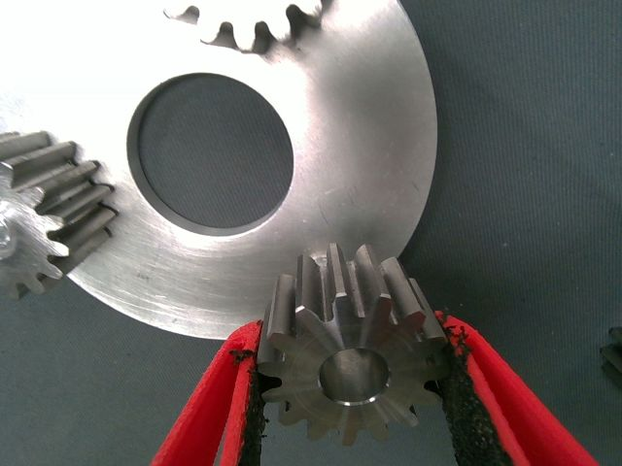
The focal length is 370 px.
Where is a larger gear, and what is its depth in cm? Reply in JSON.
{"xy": [352, 354], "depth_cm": 8.4}
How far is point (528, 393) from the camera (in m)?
0.067
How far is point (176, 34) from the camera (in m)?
0.102
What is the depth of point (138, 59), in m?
0.104
